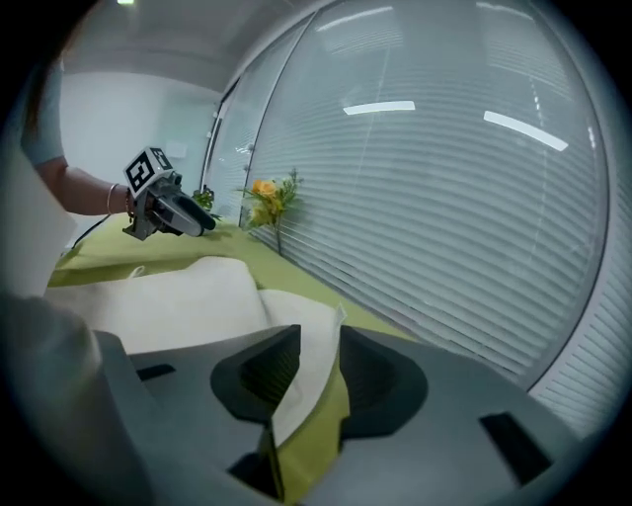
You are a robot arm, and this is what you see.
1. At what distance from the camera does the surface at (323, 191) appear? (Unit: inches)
14.3 in
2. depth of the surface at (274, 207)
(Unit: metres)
0.401 m
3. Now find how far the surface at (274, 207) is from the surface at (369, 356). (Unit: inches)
16.1 in
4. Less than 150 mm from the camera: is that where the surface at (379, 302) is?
No
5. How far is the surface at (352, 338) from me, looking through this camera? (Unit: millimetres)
94 mm
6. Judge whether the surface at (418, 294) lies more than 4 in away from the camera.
Yes
